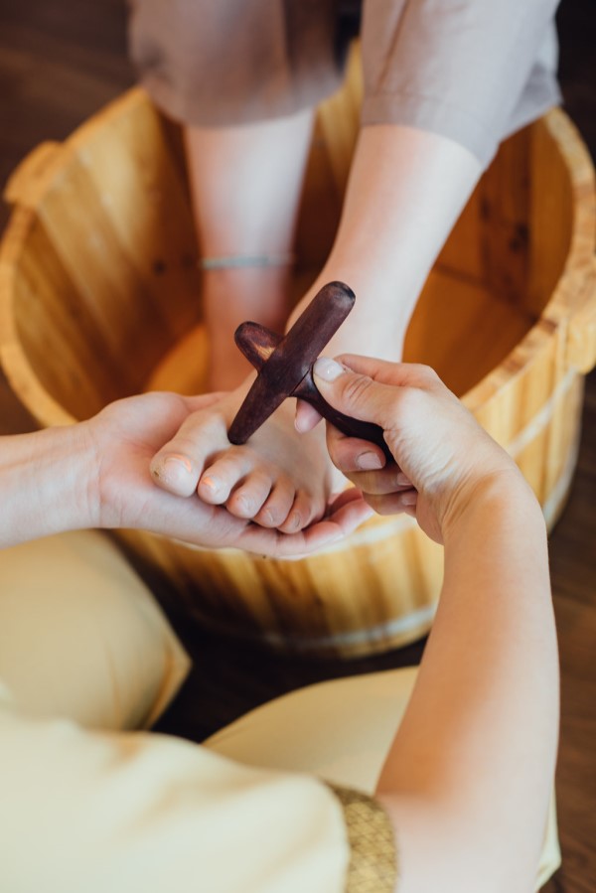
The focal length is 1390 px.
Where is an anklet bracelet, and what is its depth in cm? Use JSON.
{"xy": [245, 261], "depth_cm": 103.0}
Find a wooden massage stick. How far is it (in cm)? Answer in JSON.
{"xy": [295, 368], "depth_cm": 66.5}
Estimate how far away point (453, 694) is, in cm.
59.8
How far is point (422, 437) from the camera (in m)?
0.67
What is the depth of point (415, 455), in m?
0.67
